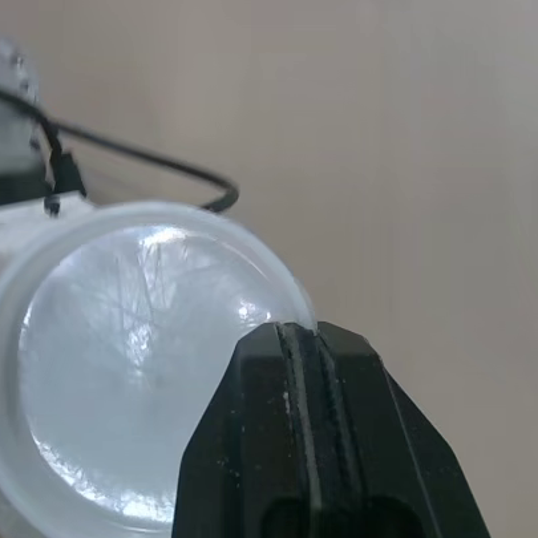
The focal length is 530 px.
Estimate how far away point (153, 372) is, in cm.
10.8
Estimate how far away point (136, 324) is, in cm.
10.8
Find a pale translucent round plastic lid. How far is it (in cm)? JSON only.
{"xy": [110, 327], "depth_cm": 10.7}
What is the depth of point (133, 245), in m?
0.108
